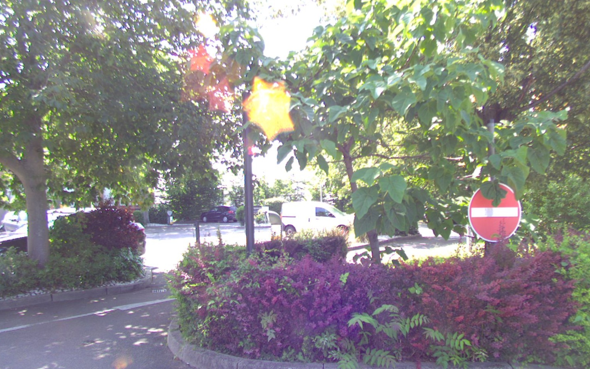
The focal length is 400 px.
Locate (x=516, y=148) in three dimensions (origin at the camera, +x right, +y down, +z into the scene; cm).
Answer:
(211, -33, 395)

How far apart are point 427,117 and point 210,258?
36.9 ft

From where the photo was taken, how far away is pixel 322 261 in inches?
305

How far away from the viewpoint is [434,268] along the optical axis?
26.2 ft

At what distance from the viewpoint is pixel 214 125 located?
6.72 meters

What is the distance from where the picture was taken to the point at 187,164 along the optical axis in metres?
7.81

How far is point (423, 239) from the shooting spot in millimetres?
18104

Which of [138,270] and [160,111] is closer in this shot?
[160,111]

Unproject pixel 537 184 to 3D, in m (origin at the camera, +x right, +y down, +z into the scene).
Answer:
(2.17, 0.00, 3.70)

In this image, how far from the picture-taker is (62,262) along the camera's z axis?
26.3ft

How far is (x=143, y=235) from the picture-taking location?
33.9 ft

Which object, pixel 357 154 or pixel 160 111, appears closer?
pixel 357 154

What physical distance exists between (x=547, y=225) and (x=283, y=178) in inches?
1567

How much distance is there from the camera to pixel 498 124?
4.72 metres

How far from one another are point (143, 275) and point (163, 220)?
26552 mm

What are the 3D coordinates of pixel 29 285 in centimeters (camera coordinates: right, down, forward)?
(-501, 186, 739)

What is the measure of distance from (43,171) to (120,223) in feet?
6.92

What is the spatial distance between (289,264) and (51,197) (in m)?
7.58

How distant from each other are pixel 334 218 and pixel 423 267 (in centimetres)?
1183

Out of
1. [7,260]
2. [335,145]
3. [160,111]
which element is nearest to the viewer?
[335,145]

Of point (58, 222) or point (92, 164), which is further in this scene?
point (92, 164)

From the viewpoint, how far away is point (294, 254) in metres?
7.03

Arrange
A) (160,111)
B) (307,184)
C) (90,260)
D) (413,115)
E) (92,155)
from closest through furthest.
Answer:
(413,115) < (160,111) < (90,260) < (92,155) < (307,184)
